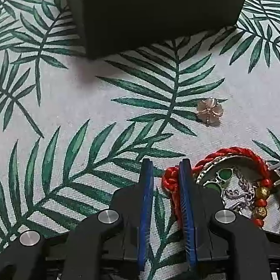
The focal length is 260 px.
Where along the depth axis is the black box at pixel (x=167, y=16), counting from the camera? Close to 6.6 in.
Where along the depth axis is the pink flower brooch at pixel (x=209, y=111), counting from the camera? Close to 6.1 in.
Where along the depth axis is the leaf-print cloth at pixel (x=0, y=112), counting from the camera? Close to 5.4 in.
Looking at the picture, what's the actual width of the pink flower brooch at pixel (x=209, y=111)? I'd say 0.6 in.
